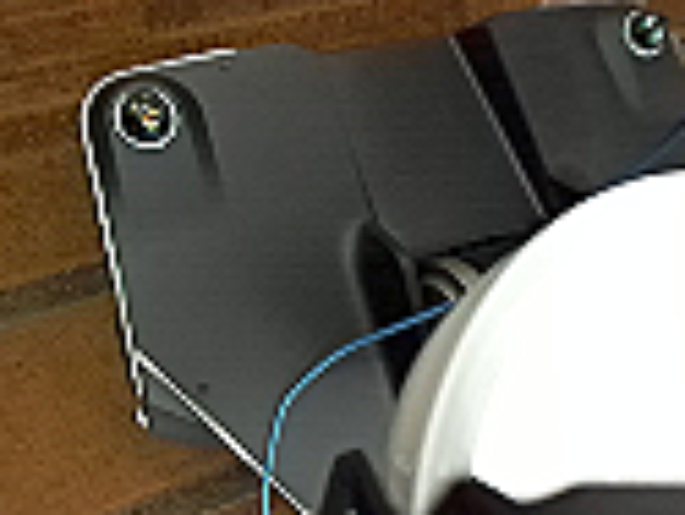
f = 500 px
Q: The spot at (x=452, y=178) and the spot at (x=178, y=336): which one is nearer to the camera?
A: The spot at (x=178, y=336).
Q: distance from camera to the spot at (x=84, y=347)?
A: 641 millimetres.
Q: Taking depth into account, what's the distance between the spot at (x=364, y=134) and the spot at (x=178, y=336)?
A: 260 millimetres.
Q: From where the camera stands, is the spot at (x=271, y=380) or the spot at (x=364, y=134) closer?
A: The spot at (x=271, y=380).
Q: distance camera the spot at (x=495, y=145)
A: 535 millimetres.
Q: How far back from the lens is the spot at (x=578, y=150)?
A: 527 millimetres.
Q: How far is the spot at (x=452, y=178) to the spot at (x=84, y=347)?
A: 515 millimetres.
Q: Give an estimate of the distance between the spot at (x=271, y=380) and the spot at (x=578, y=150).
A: 385 millimetres.
